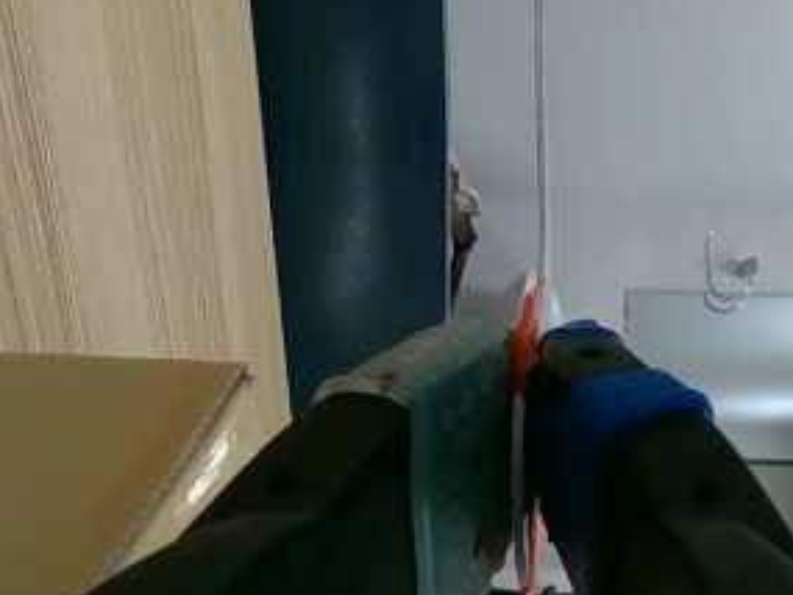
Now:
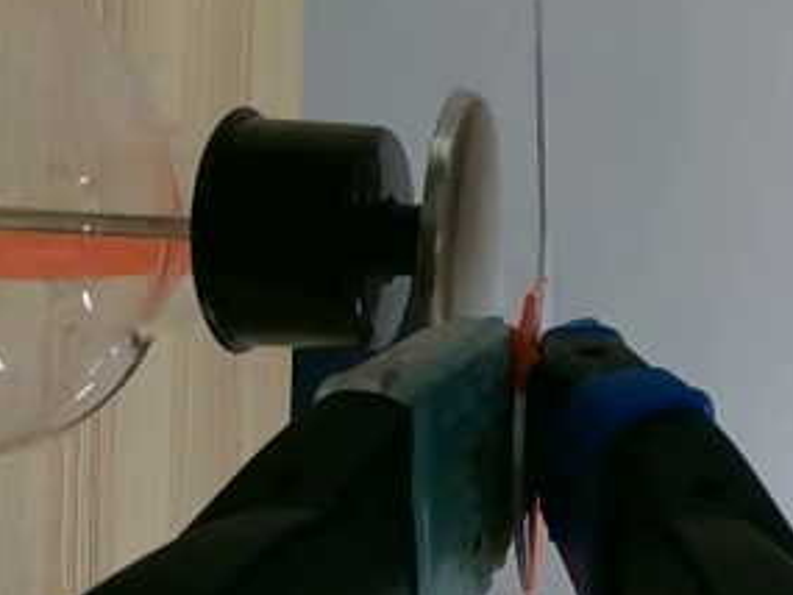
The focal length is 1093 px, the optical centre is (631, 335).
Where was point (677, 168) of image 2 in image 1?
out of view
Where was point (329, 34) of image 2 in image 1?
out of view
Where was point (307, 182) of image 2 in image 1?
moved
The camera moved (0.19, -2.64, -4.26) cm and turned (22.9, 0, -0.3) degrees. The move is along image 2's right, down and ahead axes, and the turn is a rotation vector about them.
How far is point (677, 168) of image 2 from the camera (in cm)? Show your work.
Match in image 1: out of view, so can't triangulate
Depth ≈ 130.5 cm
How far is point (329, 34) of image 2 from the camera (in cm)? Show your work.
Match in image 1: out of view, so can't triangulate
Depth ≈ 115.2 cm
